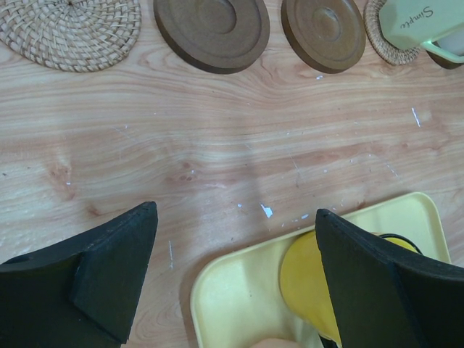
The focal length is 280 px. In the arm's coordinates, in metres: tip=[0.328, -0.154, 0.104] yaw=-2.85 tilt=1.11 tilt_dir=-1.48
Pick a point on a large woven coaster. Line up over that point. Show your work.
Large woven coaster: pixel (68, 35)
Where the gripper would land: (193, 218)
Offset right in the picture ≈ -0.106 m
Offset up in the picture ≈ 0.130 m
Picture right, in the arm's axes = (cos(yaw), sin(yaw)) = (cos(-2.85), sin(-2.85)) = (-0.958, -0.287)
Picture up, in the arm's axes = (-sin(yaw), cos(yaw)) = (0.287, -0.958)
Move = offset right × picture right + offset up × picture up = -0.106 × (-0.958, -0.287) + 0.130 × (0.287, -0.958) = (0.139, -0.094) m
Goal = tip + move = (0.328, -0.154) + (0.139, -0.094) = (0.467, -0.248) m
Length of the move = √(0.139² + (-0.094)²) = 0.168 m
Already lined up (within 0.02 m)? 0.168 ≥ 0.02, so no
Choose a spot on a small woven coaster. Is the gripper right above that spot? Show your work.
Small woven coaster: pixel (395, 56)
Where the gripper would land: (193, 218)
Offset right in the picture ≈ 0.245 m
Offset up in the picture ≈ 0.215 m
Picture right, in the arm's axes = (cos(yaw), sin(yaw)) = (cos(-2.85), sin(-2.85)) = (-0.958, -0.287)
Picture up, in the arm's axes = (-sin(yaw), cos(yaw)) = (0.287, -0.958)
Move = offset right × picture right + offset up × picture up = 0.245 × (-0.958, -0.287) + 0.215 × (0.287, -0.958) = (-0.173, -0.276) m
Goal = tip + move = (0.328, -0.154) + (-0.173, -0.276) = (0.155, -0.430) m
Length of the move = √((-0.173)² + (-0.276)²) = 0.326 m
Lined up (within 0.02 m)? 0.326 ≥ 0.02, so no
